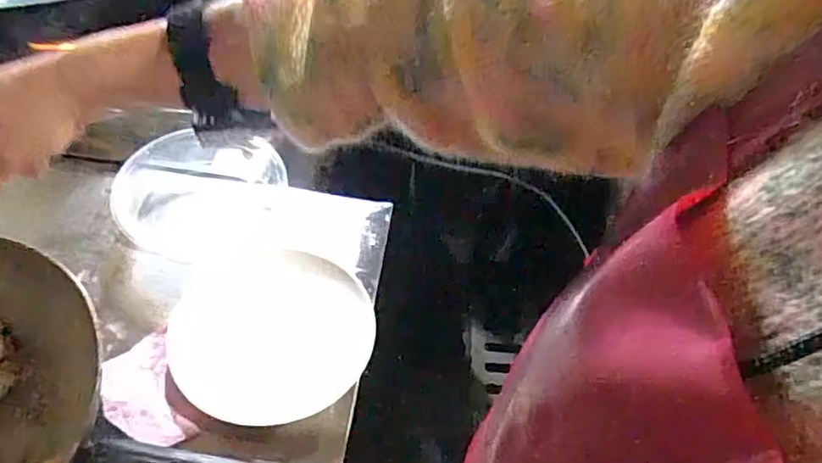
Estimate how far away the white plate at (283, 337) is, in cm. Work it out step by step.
Endpoints: (165, 337), (375, 337)
Physical size: about 23.1 cm
Size in pixels = 375 - 165 = 210 px
Focal length: about 620 px
Depth = focal length * physical size / size in pixels = 620 * 23.1 / 210 = 68.2 cm
